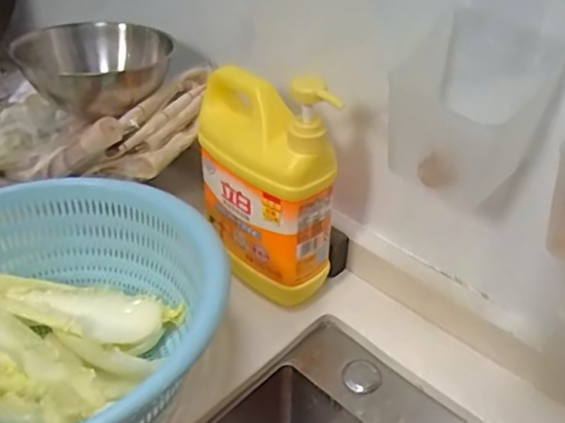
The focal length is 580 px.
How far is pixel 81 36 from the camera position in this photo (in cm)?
69.3

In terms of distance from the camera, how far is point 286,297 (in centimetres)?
59.3

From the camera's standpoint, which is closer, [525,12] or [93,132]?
[525,12]

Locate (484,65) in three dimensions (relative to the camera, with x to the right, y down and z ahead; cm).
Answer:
(15.7, -11.4, 43.9)

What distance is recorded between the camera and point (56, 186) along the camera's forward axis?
0.57 metres

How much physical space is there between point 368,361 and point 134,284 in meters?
0.25

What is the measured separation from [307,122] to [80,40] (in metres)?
0.36

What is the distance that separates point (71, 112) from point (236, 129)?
196mm

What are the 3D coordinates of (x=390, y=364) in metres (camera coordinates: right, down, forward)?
(0.107, 0.152, 0.573)

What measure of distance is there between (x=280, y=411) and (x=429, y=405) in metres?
0.16

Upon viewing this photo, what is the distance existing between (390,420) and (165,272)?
25.3cm

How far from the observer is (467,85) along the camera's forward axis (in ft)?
1.50

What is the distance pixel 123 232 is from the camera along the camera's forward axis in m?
0.58

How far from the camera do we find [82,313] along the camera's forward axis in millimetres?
554

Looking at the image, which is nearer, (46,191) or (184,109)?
(46,191)

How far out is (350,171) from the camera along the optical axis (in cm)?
60.7

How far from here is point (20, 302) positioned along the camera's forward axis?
21.70 inches

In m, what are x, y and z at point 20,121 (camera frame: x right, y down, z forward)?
(-0.293, -0.101, 0.655)

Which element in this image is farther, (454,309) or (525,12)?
(454,309)

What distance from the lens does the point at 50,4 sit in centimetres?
107.3

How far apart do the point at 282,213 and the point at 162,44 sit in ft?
0.82

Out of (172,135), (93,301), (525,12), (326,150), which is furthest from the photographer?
(172,135)

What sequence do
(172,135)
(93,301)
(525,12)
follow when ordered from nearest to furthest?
(525,12) → (93,301) → (172,135)
